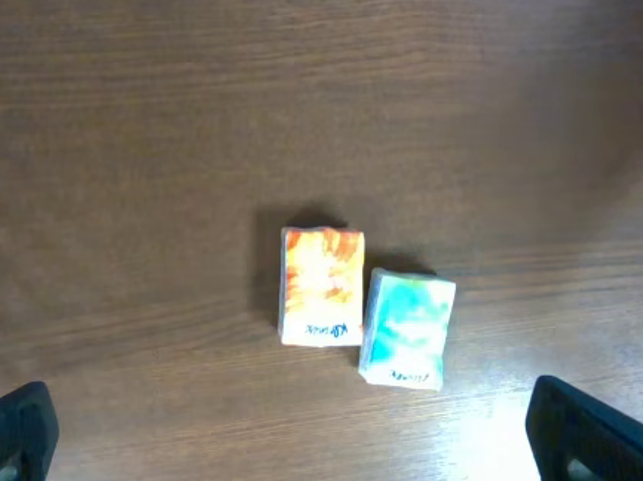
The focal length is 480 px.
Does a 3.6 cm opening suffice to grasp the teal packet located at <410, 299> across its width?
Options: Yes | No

No

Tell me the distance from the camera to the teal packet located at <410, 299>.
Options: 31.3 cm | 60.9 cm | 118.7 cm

31.3 cm

